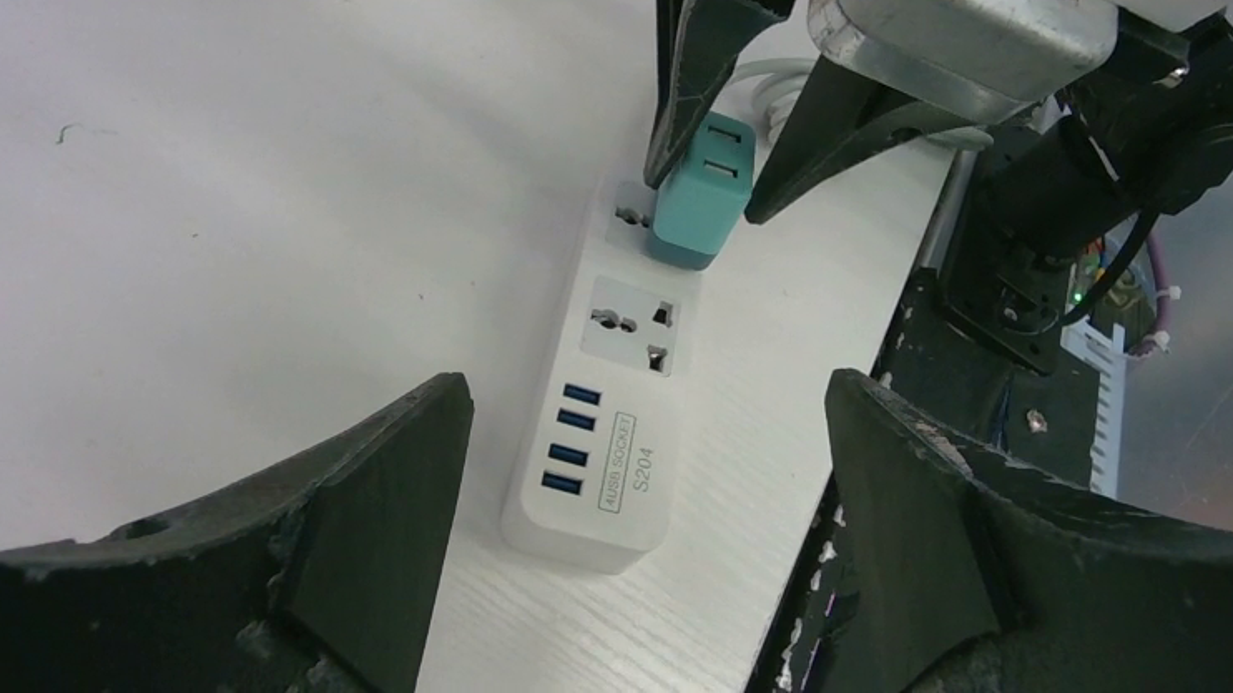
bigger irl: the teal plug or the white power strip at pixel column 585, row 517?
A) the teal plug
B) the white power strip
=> B
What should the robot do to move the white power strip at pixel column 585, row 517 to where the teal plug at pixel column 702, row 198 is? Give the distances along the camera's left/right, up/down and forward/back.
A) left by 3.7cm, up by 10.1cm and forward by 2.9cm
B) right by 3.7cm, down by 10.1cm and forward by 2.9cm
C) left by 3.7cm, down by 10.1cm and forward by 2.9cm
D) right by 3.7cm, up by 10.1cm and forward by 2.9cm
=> D
